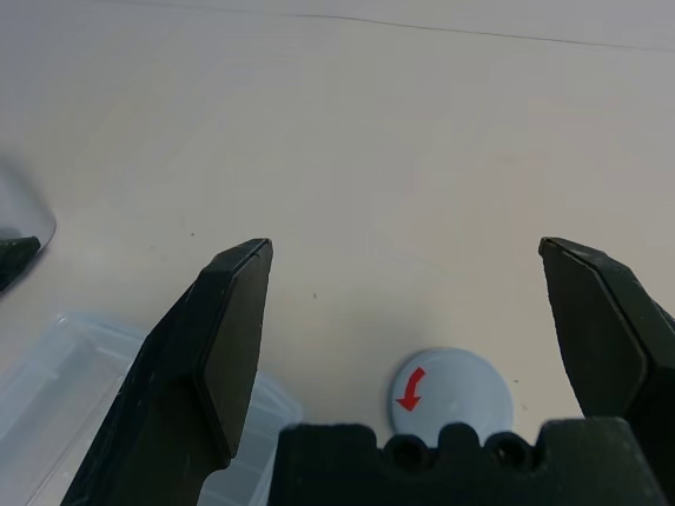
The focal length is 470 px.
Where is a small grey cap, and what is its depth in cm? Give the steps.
Location: (443, 386)
Edges: (389, 402), (508, 390)
Size in pixels = √((508 - 389)² + (402 - 390)²) = 120 px
True size ≈ 5.0 cm
Distance from the camera = focal length · true size / size in pixels = 470 · 5.0 / 120 = 19.6 cm
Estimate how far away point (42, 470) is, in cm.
19.0
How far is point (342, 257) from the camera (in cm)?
25.6
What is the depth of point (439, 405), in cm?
18.3
